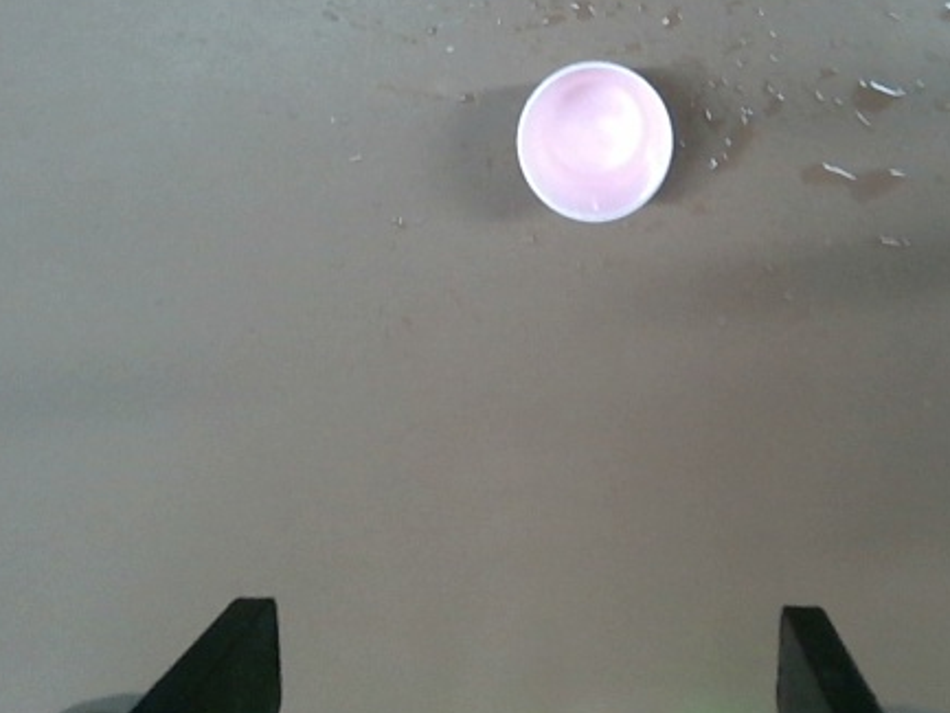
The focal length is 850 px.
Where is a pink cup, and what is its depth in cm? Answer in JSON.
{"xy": [593, 126], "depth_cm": 45.0}
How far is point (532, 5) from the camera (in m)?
0.48
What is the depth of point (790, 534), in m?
0.59
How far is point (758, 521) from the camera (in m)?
0.58
